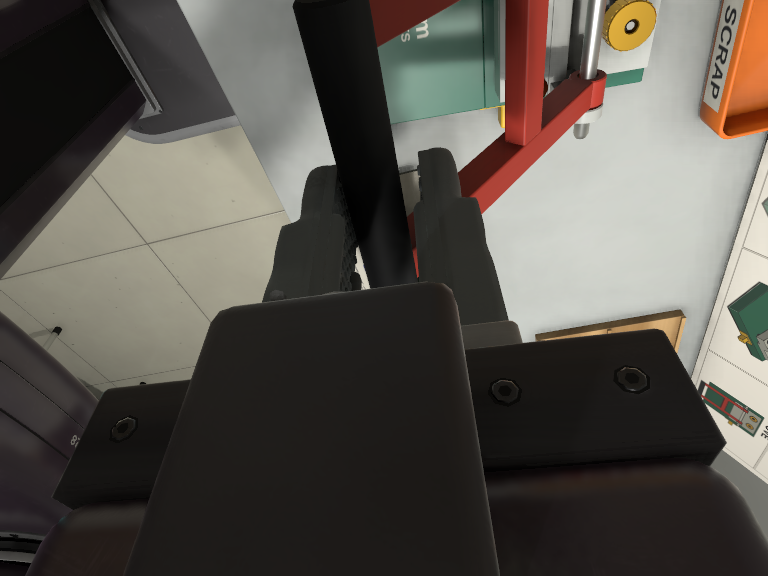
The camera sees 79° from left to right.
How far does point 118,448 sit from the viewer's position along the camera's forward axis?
0.073 meters

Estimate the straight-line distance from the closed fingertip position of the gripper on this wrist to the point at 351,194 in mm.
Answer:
20

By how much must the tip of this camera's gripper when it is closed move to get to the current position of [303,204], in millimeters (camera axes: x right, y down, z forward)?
(-24, 7, -21)

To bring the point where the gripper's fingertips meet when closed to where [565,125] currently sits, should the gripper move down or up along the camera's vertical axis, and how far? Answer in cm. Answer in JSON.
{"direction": "up", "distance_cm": 4.7}

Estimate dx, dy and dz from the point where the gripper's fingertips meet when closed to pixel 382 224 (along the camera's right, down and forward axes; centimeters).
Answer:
(-0.1, 1.2, -1.1)

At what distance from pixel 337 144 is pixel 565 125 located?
145mm

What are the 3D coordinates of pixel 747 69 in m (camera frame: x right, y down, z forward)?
(0.248, -0.149, 0.318)

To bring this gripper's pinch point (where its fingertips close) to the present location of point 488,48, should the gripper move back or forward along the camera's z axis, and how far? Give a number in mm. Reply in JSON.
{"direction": "forward", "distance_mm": 129}

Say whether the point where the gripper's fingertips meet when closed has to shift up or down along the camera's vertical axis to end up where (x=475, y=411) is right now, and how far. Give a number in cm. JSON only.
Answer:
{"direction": "down", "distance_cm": 4.9}

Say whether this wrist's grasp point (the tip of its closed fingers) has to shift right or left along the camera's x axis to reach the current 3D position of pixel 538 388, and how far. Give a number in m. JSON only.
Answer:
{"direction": "right", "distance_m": 0.022}

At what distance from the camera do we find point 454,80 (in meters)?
0.297

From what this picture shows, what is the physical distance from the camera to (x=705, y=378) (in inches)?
21.52

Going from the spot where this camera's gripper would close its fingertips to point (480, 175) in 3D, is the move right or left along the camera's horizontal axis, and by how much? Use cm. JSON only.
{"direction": "right", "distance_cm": 3.9}

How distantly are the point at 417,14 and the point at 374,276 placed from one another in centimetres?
7.9

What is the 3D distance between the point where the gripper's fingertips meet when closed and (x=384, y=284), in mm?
31

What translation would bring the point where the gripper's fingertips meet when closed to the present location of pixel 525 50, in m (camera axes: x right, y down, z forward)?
(0.052, -0.057, 0.019)

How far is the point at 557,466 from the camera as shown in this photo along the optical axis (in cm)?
6.2

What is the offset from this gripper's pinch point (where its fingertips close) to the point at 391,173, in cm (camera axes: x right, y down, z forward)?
(0.2, -0.2, -2.0)

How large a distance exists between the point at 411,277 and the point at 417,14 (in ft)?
0.263

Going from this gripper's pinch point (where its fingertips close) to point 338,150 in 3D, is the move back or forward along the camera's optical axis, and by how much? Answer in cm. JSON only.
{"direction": "back", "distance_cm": 2.6}
